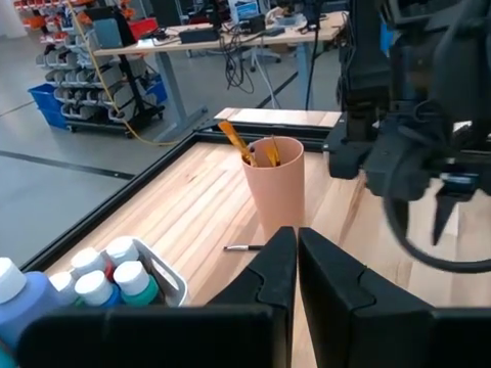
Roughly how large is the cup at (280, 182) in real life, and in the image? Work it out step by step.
Real size ≈ 12.1 cm
Edge pixels: (267, 138), (294, 227)
Apparent size = √((294 - 267)² + (227 - 138)²) = 93 px
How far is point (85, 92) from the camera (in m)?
3.067
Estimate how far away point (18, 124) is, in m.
3.896
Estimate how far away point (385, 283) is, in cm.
6.7
